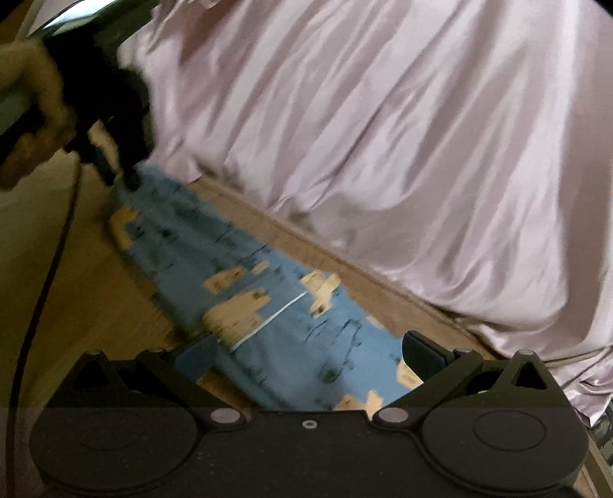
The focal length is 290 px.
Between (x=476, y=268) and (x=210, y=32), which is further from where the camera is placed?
(x=476, y=268)

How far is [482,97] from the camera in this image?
0.379 meters

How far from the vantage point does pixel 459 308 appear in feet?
1.697

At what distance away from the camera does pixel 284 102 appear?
450mm

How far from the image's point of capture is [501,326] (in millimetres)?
503

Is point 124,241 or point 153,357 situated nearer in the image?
point 153,357

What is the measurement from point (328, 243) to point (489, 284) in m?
0.335

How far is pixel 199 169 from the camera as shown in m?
0.459

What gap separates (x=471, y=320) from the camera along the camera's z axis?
528 mm

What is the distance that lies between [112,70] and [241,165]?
375 mm

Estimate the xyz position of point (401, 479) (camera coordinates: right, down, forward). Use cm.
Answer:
(1.5, 3.7, 3.6)

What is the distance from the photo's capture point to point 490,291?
1.616 ft

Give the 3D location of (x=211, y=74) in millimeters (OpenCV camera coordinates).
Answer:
(-178, -331, 400)

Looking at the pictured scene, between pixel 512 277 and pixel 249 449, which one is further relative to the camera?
pixel 512 277

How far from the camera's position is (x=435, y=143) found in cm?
42.2

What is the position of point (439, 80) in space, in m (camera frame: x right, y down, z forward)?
(0.227, -0.325, 0.399)

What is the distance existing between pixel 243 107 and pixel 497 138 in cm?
45.8

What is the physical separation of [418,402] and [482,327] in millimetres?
576

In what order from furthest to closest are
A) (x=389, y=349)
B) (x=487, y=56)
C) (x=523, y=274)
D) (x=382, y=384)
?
(x=523, y=274) → (x=487, y=56) → (x=389, y=349) → (x=382, y=384)

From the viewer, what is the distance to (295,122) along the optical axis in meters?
0.472

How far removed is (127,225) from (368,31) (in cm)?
52.0

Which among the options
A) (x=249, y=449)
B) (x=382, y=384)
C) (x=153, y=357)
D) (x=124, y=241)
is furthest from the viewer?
(x=382, y=384)

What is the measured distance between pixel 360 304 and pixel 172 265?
0.253 metres
